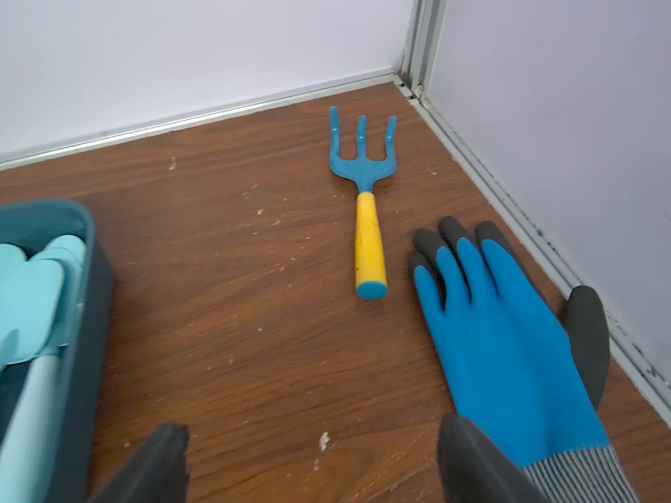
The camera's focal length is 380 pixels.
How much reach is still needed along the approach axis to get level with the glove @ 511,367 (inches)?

5.7 inches

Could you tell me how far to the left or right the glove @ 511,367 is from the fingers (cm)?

14.8 centimetres to the right

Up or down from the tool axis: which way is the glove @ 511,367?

down

